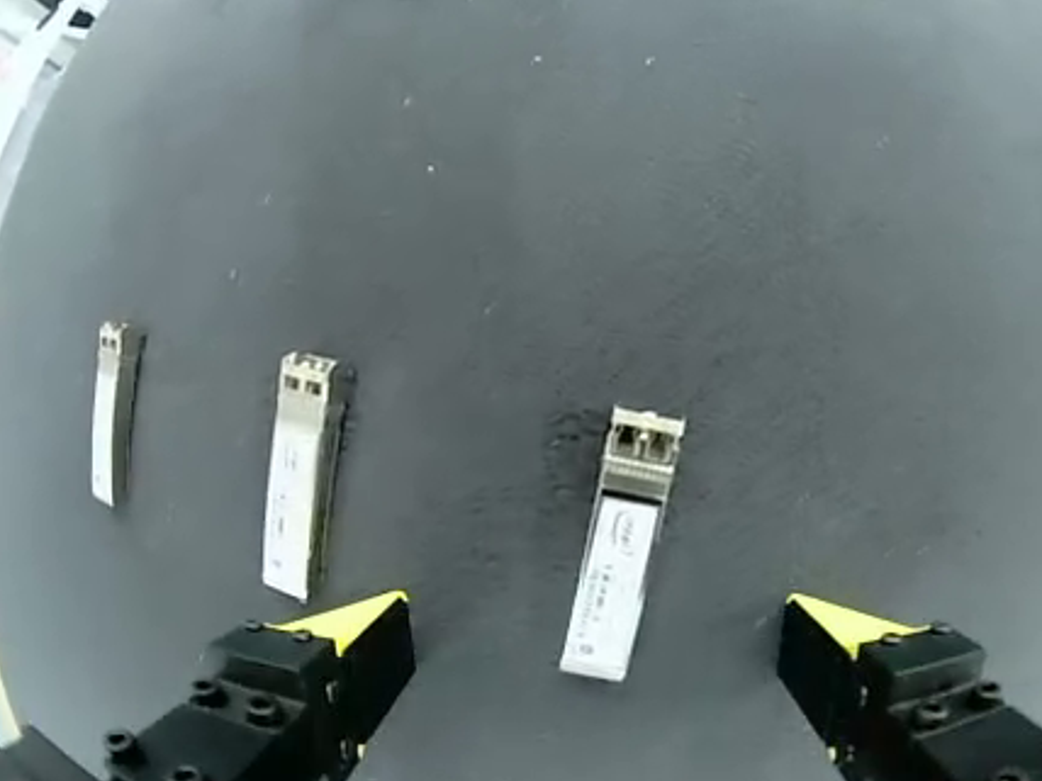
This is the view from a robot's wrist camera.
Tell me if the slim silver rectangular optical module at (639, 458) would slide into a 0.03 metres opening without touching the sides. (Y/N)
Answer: Y
